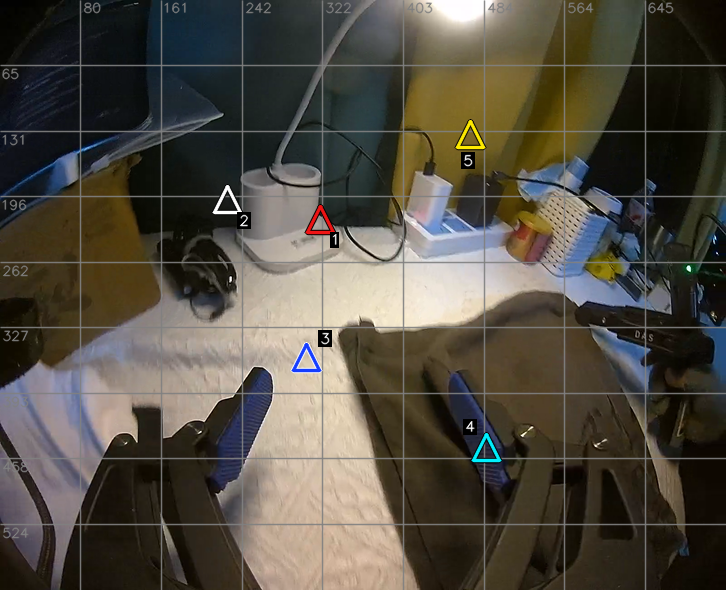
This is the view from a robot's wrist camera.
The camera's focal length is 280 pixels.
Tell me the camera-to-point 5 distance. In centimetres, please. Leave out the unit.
27.6
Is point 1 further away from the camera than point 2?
Yep
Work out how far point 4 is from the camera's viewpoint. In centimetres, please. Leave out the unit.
7.3
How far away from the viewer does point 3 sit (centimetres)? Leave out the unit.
19.5
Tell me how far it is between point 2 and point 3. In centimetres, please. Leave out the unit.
20.1
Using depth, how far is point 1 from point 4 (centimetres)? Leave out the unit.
29.4
